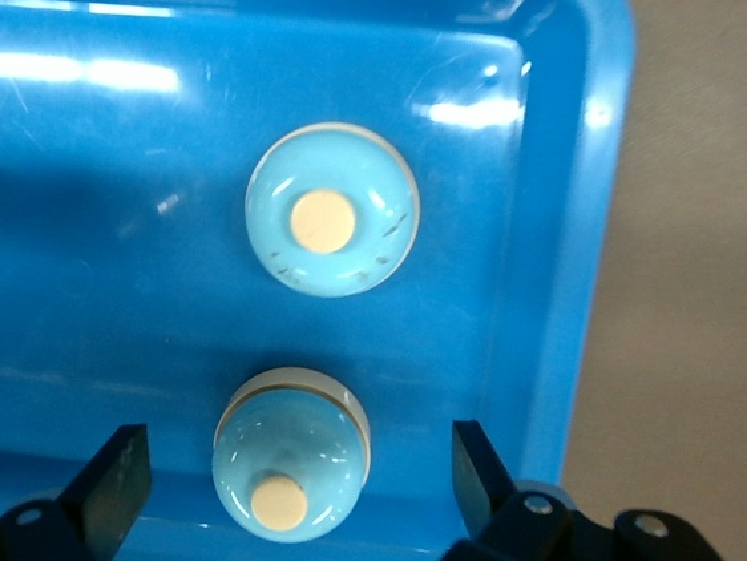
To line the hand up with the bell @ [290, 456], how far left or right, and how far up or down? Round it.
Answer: 0.00 meters to the left; 0.02 meters down
